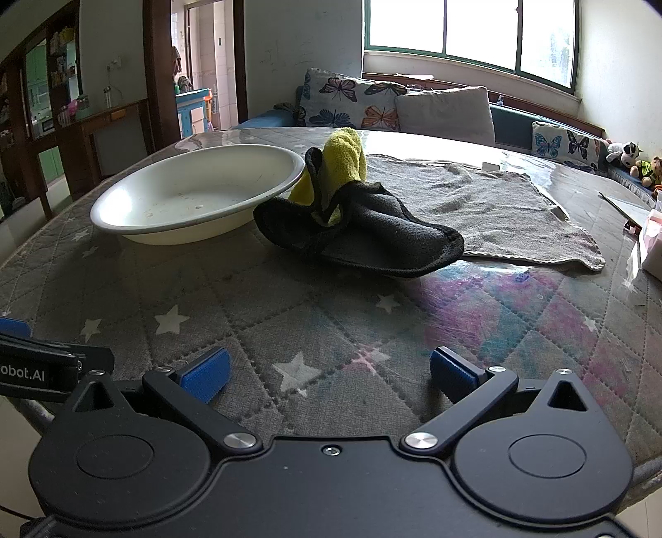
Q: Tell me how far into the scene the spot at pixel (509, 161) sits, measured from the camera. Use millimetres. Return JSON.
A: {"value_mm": 510}
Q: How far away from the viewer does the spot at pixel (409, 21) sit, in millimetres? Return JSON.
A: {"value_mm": 1893}
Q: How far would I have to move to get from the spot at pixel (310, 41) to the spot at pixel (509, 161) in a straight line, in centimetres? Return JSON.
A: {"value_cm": 168.4}
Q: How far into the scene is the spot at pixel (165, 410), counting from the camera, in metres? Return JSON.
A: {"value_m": 0.068}
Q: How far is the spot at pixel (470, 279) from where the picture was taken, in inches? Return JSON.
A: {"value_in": 8.4}
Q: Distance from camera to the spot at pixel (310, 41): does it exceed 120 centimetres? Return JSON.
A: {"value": true}
